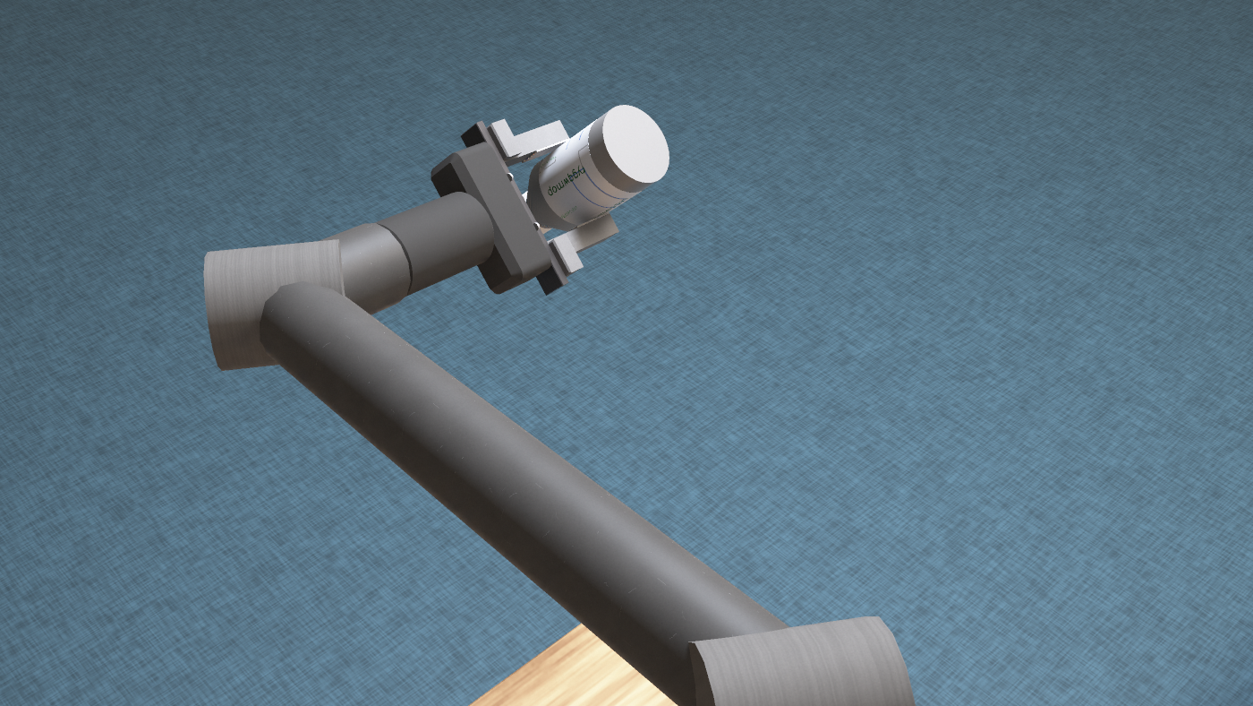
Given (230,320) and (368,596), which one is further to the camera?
(368,596)

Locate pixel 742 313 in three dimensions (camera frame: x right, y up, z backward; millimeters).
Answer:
(196, 67, -2323)

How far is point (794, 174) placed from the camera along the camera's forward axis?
8.691ft

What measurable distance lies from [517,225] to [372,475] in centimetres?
126.4

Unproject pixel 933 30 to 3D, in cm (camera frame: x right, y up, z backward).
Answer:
(69.4, 73.1, -310.8)

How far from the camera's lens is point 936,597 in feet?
6.116

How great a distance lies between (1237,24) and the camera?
10.348 feet

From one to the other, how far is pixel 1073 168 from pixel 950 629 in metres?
1.208

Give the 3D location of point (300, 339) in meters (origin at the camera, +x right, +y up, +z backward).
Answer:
(-0.159, 0.007, -0.668)

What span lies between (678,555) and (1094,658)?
1.432 meters

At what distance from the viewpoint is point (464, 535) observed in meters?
1.934

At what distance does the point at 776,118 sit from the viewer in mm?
2804

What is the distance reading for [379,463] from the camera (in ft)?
6.687

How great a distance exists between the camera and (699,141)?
273.4 cm

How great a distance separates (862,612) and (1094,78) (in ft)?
5.279

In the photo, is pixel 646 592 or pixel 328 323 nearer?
pixel 646 592

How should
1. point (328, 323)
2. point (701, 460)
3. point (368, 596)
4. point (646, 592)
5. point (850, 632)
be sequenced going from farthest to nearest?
point (701, 460), point (368, 596), point (328, 323), point (646, 592), point (850, 632)

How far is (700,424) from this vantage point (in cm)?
211.4

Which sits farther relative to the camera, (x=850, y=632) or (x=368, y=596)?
(x=368, y=596)

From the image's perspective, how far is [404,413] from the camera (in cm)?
61.1

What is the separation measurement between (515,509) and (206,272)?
23.8 centimetres

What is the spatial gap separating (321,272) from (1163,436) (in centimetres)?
172.7

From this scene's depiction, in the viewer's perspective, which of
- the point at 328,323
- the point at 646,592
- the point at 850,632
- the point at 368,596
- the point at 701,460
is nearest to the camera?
the point at 850,632
